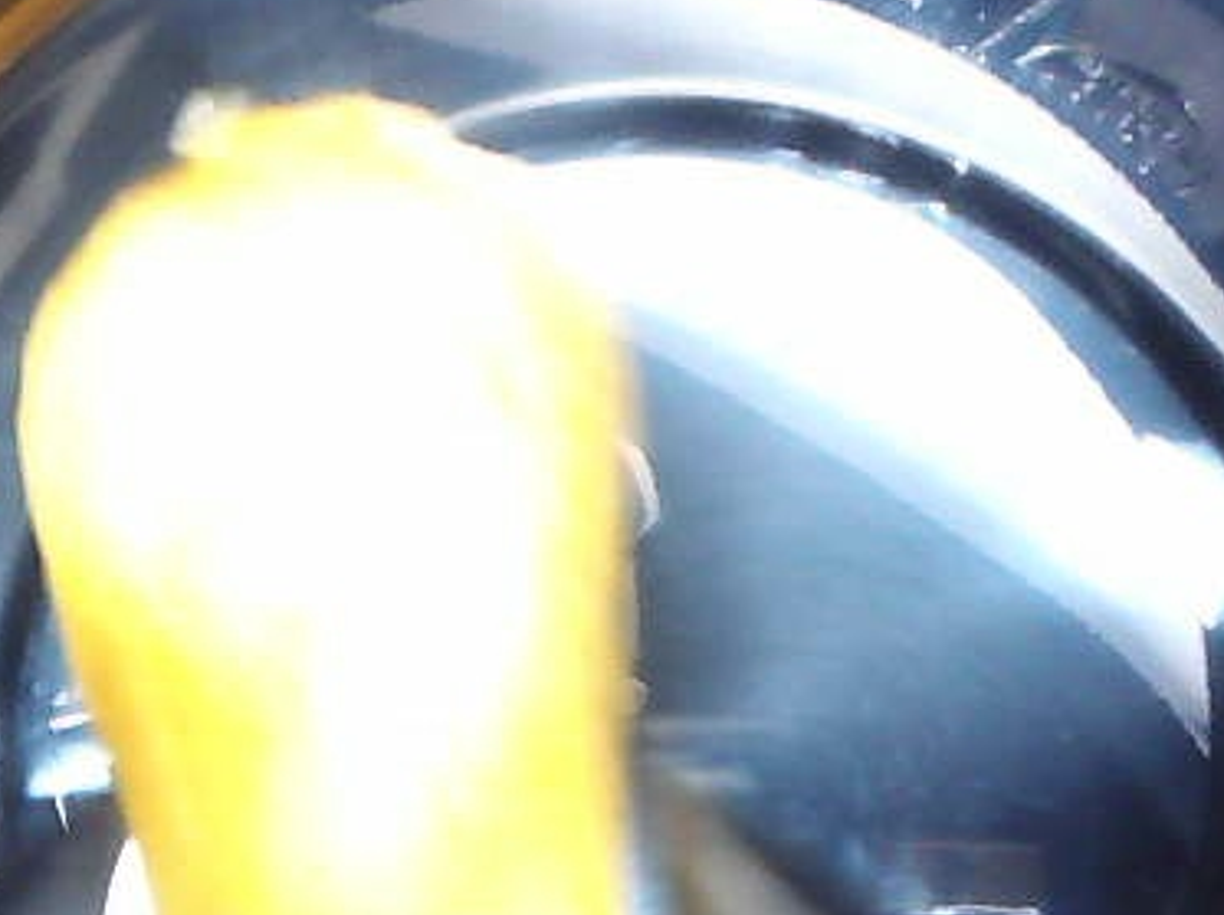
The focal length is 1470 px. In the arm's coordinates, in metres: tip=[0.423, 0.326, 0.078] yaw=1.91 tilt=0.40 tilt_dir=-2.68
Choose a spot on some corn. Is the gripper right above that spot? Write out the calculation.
Corn: pixel (336, 660)
Where the gripper would land: (421, 805)
Offset right in the picture ≈ -0.005 m
Offset up in the picture ≈ 0.016 m
Picture right, in the arm's axes = (cos(yaw), sin(yaw)) = (cos(1.91), sin(1.91)) = (-0.333, 0.943)
Picture up, in the arm's axes = (-sin(yaw), cos(yaw)) = (-0.943, -0.333)
Move = offset right * picture right + offset up * picture up = -0.005 * (-0.333, 0.943) + 0.016 * (-0.943, -0.333) = (-0.013, -0.010) m
New position = tip + move = (0.423, 0.326) + (-0.013, -0.010) = (0.410, 0.316) m
Distance to move = sqrt((-0.013)^2 + (-0.010)^2) = 0.016 m
Lined up (within 0.02 m)? 0.016 < 0.02, so yes
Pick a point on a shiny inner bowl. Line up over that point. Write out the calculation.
Shiny inner bowl: pixel (989, 562)
Where the gripper would land: (421, 805)
Offset right in the picture ≈ 0.059 m
Offset up in the picture ≈ 0.023 m
Picture right, in the arm's axes = (cos(yaw), sin(yaw)) = (cos(1.91), sin(1.91)) = (-0.333, 0.943)
Picture up, in the arm's axes = (-sin(yaw), cos(yaw)) = (-0.943, -0.333)
Move = offset right * picture right + offset up * picture up = 0.059 * (-0.333, 0.943) + 0.023 * (-0.943, -0.333) = (-0.041, 0.048) m
New position = tip + move = (0.423, 0.326) + (-0.041, 0.048) = (0.382, 0.374) m
Distance to move = sqrt((-0.041)^2 + 0.048^2) = 0.063 m
Lined up before the move (within 0.02 m)? 0.063 >= 0.02, so no
